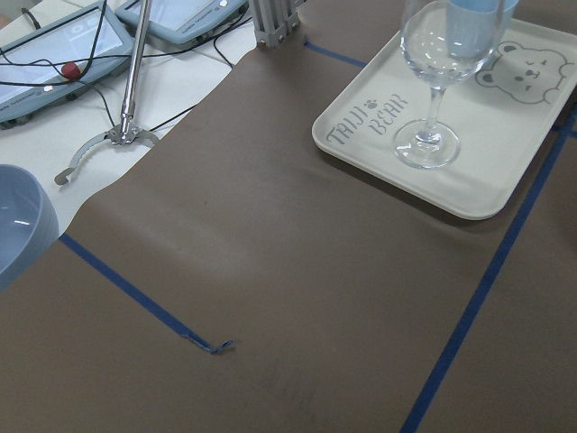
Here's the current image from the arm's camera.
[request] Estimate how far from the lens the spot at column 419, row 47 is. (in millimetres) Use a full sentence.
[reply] Relative to the camera, the spot at column 419, row 47 sits at a depth of 340 mm.
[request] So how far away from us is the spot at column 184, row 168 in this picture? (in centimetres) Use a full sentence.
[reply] The spot at column 184, row 168 has a depth from the camera of 49.6 cm.
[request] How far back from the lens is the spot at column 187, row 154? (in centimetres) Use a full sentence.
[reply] The spot at column 187, row 154 is at a depth of 50.6 cm.
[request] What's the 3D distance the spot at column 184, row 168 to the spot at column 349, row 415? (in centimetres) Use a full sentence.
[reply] The 3D distance between the spot at column 184, row 168 and the spot at column 349, row 415 comes to 32.0 cm.
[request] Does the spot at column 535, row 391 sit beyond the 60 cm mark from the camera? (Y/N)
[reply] N
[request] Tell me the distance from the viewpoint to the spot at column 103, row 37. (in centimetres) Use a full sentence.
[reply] Along the camera's viewing axis, the spot at column 103, row 37 is 80.6 cm out.
